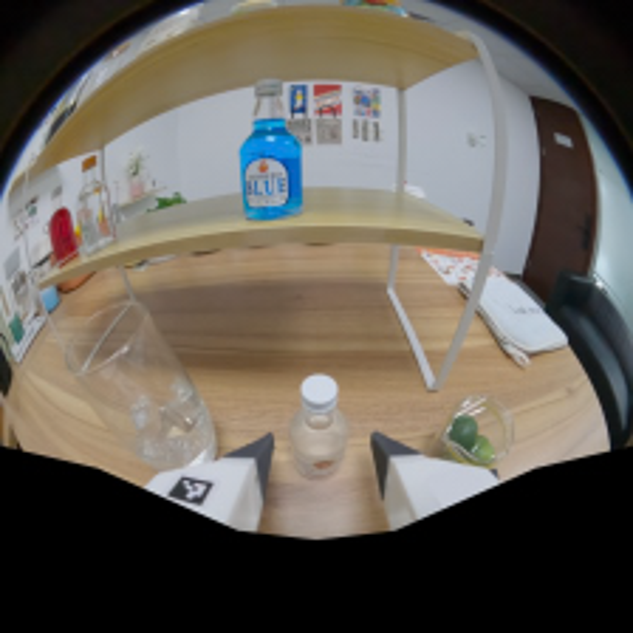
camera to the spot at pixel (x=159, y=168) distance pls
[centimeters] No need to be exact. Close to 127 cm.
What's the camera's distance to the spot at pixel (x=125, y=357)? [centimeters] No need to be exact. Looks like 8 cm.
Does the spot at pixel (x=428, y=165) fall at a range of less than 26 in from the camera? No.
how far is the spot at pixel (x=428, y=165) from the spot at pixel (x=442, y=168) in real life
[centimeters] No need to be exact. That's roughly 14 cm.
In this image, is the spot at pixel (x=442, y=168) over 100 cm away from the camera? Yes.
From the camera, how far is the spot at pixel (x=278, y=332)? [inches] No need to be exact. Its depth is about 12 in.
